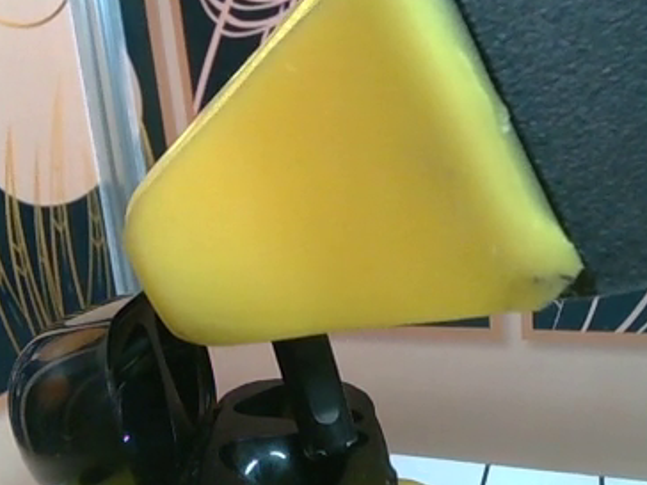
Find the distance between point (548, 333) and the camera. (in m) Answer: Approximately 0.704m
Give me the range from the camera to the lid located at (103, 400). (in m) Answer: Approximately 0.068m
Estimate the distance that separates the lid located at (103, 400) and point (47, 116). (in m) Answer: Approximately 0.728m
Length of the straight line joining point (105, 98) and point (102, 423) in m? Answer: Approximately 0.778m
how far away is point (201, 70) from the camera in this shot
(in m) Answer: Approximately 0.767m
